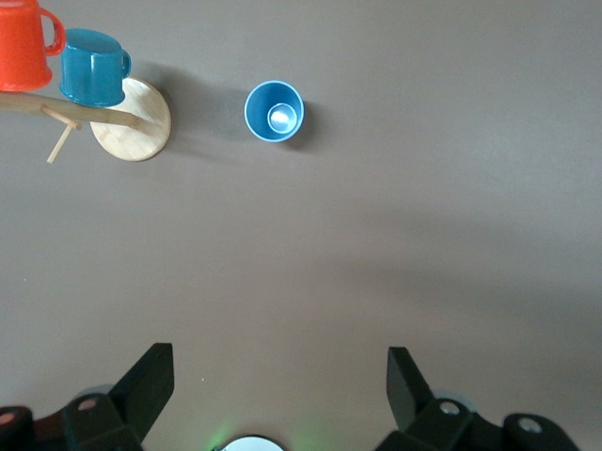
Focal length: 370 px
In this picture, how far from the camera is the blue cup at (274,112) in cm? Reply in plain English.

Approximately 57.4 centimeters.

Please estimate how far the spot at pixel (476,209) lies from the spot at pixel (232,358). Report lengths in cm. Reply in plain English.

Somewhere around 50.6 centimeters.

